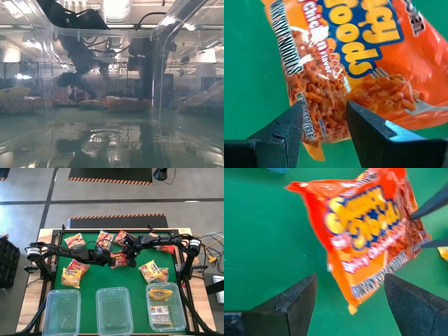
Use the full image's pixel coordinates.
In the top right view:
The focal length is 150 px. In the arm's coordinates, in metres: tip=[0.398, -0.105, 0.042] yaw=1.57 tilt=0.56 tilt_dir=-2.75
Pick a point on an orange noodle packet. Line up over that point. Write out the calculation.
Orange noodle packet: pixel (361, 60)
Where the gripper would land: (328, 109)
Error right in the image ≈ 0.024 m
Error up in the image ≈ 0.033 m
Image right, in the arm's axes = (cos(yaw), sin(yaw)) = (cos(1.57), sin(1.57)) = (0.001, 1.000)
Image up, in the arm's axes = (-sin(yaw), cos(yaw)) = (-1.000, 0.001)
Move = error right × image right + error up × image up = 0.024 × (0.001, 1.000) + 0.033 × (-1.000, 0.001) = (-0.033, 0.024) m
Target = tip + move = (0.398, -0.105) + (-0.033, 0.024) = (0.365, -0.081) m
Length of the move = √((-0.033)² + 0.024²) = 0.041 m
Lined up already (within 0.02 m)? 0.041 ≥ 0.02, so no
